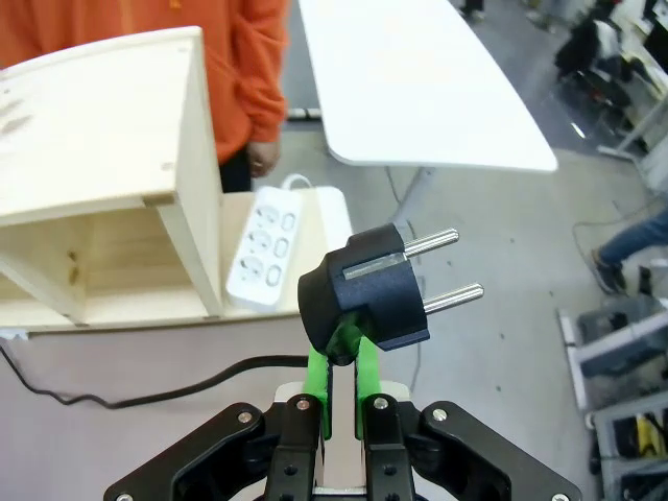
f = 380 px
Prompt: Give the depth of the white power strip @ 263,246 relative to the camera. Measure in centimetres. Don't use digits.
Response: Fifty centimetres.

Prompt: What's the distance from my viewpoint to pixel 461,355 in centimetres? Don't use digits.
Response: One hundred fifty centimetres.

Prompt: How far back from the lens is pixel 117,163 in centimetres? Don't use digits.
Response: Twenty-three centimetres.

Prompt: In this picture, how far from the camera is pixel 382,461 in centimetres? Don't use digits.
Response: Eight centimetres.

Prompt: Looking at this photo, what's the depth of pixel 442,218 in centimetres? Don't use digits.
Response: One hundred eighty centimetres.

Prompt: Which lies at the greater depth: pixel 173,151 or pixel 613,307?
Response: Pixel 613,307.

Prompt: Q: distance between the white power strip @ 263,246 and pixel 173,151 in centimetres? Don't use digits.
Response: Twenty-seven centimetres.

